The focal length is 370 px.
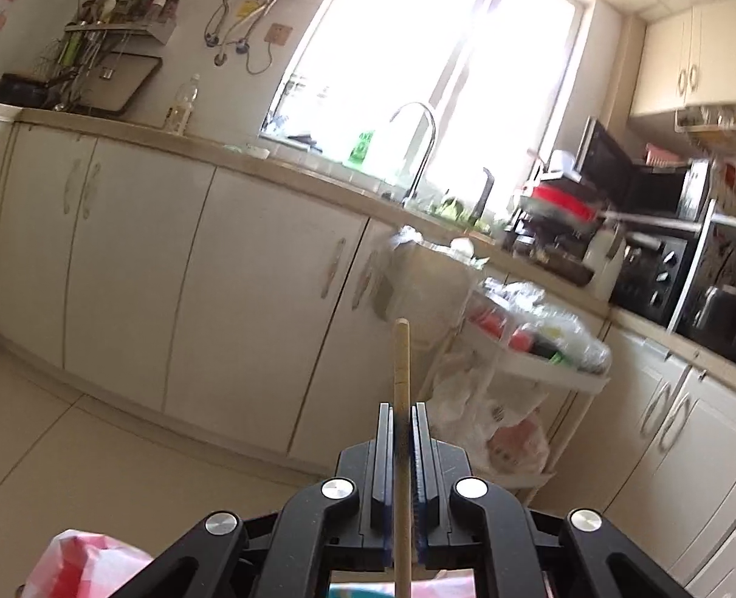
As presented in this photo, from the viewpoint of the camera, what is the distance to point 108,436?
0.803 m

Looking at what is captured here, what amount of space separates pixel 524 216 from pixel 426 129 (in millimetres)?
523

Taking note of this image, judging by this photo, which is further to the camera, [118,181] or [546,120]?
[546,120]

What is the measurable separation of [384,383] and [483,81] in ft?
4.266

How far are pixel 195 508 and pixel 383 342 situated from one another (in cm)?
62.9

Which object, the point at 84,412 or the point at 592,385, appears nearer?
the point at 592,385

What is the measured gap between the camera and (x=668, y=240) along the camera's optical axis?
926mm

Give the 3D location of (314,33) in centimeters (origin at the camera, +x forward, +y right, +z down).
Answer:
(121.3, -23.3, -106.3)

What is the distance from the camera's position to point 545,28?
1.304m

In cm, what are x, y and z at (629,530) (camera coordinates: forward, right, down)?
(59.9, 61.7, 54.8)

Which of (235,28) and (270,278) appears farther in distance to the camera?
(235,28)

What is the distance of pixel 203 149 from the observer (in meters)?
0.754

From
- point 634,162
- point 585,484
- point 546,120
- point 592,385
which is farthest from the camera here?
point 546,120

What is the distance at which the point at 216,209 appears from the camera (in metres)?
0.793

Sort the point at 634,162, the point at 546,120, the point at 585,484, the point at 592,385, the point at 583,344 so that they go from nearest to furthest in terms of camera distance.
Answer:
the point at 583,344 → the point at 592,385 → the point at 585,484 → the point at 634,162 → the point at 546,120

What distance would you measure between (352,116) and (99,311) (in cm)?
110.3

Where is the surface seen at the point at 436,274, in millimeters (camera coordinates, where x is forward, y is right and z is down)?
(721, 133, -49)

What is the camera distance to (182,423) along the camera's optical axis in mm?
921

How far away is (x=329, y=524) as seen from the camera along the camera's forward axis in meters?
0.070

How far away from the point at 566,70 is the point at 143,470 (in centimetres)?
222.0

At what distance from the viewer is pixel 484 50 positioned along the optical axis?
1.320 meters

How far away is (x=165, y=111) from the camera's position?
114.2cm

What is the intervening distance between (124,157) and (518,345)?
98.9 cm
